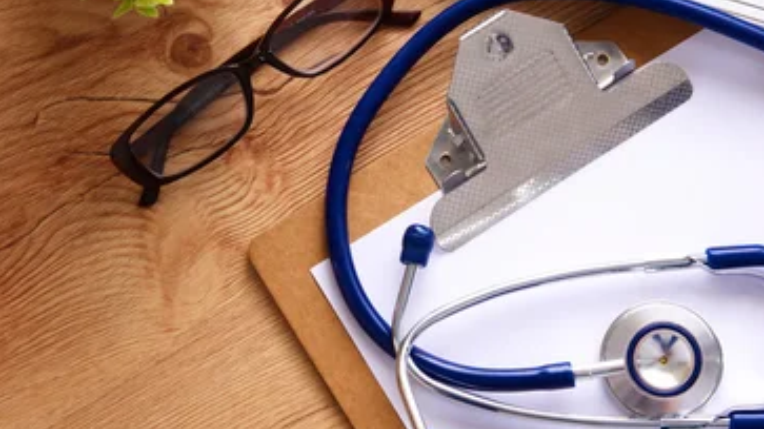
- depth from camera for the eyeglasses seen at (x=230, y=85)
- 28.1 inches
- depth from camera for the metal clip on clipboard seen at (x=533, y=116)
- 28.0 inches
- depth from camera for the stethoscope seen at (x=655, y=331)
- 27.0 inches
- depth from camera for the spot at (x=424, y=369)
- 27.1 inches
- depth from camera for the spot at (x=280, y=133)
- 28.4 inches
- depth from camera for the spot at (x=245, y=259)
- 28.0 inches
